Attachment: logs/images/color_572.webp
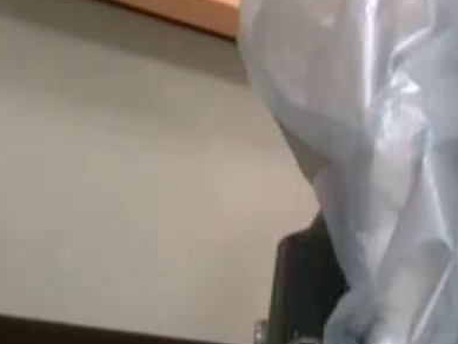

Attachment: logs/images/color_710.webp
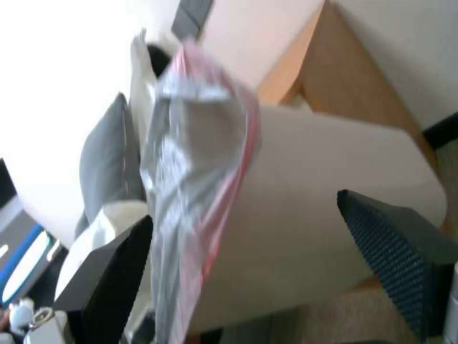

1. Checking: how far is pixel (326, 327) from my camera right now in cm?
Around 62.7 centimeters.
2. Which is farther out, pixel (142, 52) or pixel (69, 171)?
That would be pixel (69, 171).
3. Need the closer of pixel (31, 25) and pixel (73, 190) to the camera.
The nearer one is pixel (31, 25).
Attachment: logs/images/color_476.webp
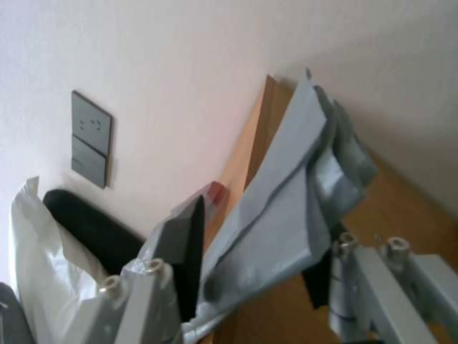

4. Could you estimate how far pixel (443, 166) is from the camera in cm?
Around 36.8 centimeters.
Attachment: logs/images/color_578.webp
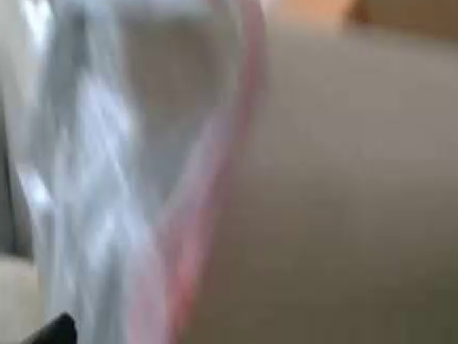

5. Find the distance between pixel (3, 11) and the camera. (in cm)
Depth: 84.7 centimeters.
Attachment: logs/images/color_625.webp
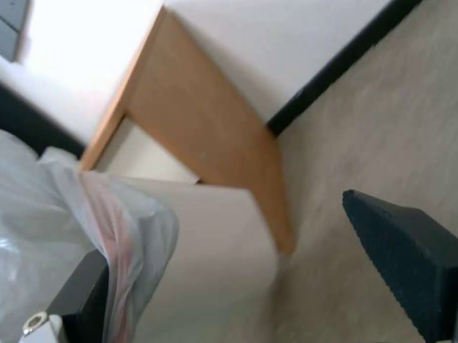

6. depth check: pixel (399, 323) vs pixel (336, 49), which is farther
Pixel (336, 49) is further.
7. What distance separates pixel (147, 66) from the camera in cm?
Approximately 45.3 centimeters.
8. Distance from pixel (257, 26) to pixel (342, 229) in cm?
Approximately 41.4 centimeters.
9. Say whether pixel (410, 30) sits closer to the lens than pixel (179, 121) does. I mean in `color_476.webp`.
yes
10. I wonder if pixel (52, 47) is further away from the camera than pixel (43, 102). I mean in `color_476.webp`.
no
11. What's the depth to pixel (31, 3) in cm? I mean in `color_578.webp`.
Roughly 86.2 centimeters.
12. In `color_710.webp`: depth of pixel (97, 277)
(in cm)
Pixel (97, 277) sits about 8.5 centimeters away.
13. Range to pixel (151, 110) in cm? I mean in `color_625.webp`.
It's roughly 41.5 centimeters from the lens.
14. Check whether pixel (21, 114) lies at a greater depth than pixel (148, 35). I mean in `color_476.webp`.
yes
